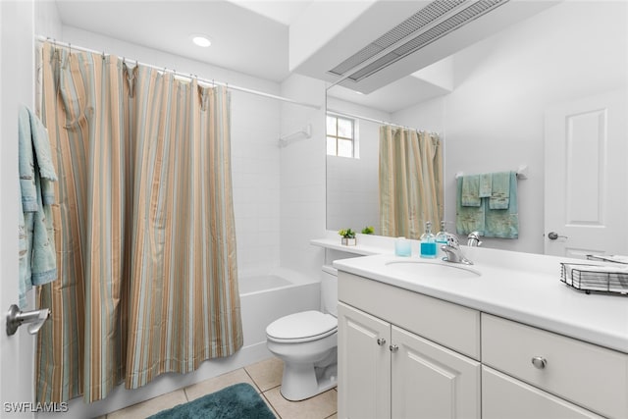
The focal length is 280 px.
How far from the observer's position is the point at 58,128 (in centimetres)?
146

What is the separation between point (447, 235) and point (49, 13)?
2.49m

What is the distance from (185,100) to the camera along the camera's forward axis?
1889mm

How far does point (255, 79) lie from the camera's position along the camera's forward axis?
2840mm

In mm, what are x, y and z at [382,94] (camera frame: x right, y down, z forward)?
(430, -723, 1776)

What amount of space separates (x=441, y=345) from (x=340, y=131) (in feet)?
5.31

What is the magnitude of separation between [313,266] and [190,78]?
1726mm

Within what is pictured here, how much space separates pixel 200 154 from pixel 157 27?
39.6 inches

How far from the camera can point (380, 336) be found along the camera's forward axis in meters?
1.11

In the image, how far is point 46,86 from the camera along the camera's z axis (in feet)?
4.64

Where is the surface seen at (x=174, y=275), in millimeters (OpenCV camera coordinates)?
(-880, 414, 1774)

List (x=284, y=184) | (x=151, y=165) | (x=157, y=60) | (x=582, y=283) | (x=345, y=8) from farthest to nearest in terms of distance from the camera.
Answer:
(x=284, y=184), (x=157, y=60), (x=151, y=165), (x=345, y=8), (x=582, y=283)

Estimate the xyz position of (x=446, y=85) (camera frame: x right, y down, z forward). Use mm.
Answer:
(680, -632, 1442)

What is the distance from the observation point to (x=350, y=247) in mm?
1834

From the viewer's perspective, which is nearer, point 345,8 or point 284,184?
point 345,8

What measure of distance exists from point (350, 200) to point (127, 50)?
211 cm

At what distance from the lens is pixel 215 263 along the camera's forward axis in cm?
192

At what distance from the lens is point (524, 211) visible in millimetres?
1175

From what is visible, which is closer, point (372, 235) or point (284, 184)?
point (372, 235)

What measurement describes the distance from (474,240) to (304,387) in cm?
126

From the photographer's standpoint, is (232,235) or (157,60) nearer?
(232,235)

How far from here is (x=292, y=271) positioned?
2779mm

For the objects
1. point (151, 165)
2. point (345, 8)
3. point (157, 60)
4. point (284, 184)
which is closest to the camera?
point (345, 8)
